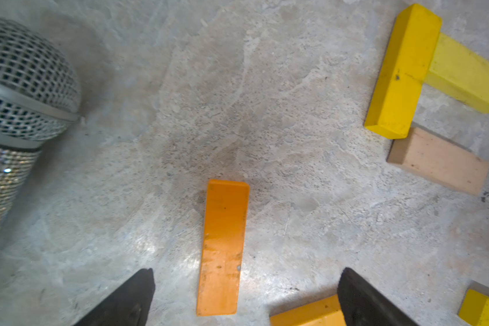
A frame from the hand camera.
### Work out how much the end effector should move sideways and vertically to point at the top yellow bar at pixel (411, 49).
A. 4.9 inches right and 3.7 inches up
B. 4.9 inches right and 3.7 inches down
C. 4.9 inches left and 3.7 inches down
D. 4.9 inches left and 3.7 inches up
A

### How far forward must the end effector still travel before its fingertips come level with the long yellow bar at pixel (463, 74)?
A. 8.9 inches
B. 4.2 inches
B

### Is the long yellow bar at pixel (463, 74) further left than the gripper is?
A. Yes
B. No
B

